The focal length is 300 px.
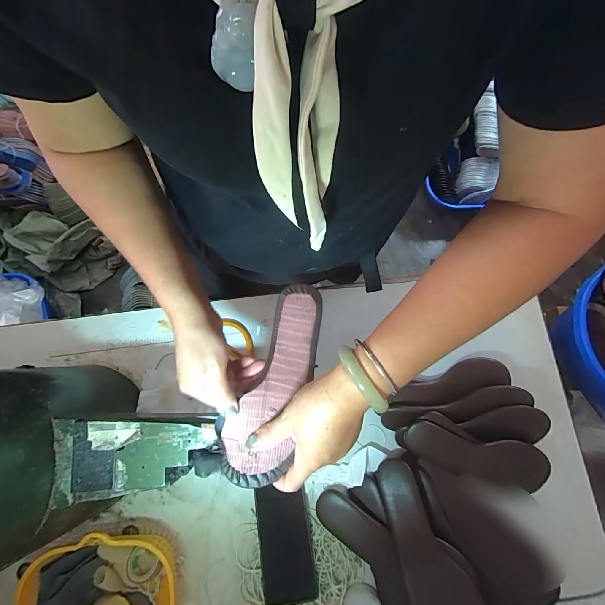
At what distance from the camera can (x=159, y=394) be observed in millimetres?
496

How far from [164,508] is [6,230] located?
56.53 inches

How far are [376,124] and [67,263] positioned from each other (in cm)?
149.3

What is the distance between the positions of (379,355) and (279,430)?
0.127 metres

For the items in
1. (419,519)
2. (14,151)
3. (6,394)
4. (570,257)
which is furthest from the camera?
(14,151)

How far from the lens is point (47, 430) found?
12.73 inches

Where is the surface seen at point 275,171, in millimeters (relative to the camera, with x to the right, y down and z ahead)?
(-16, -76, 177)

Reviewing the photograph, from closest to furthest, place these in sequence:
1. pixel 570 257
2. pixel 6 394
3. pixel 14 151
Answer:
pixel 570 257
pixel 6 394
pixel 14 151

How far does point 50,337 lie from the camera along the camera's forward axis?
21.07 inches

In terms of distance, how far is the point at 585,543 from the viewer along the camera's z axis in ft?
1.451

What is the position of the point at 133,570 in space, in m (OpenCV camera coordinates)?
(-0.247, 0.391, 0.442)

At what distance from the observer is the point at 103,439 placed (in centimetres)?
32.7

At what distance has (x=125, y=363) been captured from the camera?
1.723ft

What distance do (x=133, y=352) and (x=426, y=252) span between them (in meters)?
1.246

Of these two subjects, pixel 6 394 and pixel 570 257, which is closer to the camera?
pixel 570 257

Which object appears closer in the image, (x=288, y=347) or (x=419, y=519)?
(x=288, y=347)

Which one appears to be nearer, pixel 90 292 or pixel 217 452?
pixel 217 452

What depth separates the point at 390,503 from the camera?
445 millimetres

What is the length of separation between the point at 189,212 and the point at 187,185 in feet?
0.113

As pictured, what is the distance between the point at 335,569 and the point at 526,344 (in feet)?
1.556

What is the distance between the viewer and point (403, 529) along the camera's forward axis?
428 millimetres

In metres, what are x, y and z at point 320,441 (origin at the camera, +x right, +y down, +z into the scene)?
(0.016, 0.126, 0.274)

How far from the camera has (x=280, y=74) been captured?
5.45 inches
